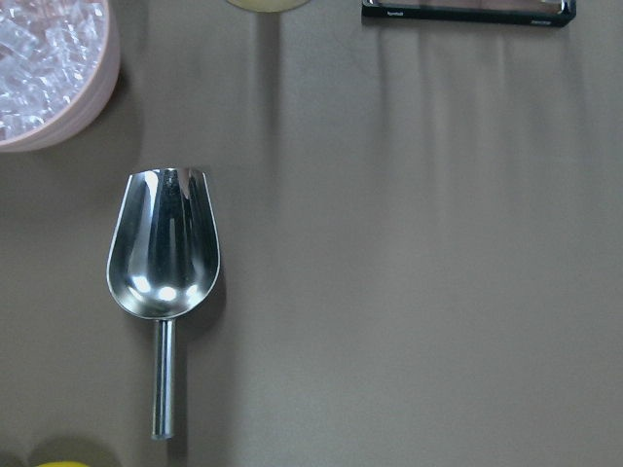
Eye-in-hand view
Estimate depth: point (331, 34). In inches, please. roughly 18.0 in
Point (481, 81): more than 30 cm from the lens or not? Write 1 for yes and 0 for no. 1
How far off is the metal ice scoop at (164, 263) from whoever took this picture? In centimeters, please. roughly 40.5 cm
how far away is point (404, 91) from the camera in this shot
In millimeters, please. roughly 451 mm
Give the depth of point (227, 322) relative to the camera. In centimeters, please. roughly 42.5 cm
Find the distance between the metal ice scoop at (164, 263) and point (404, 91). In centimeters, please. roughly 28.5 cm
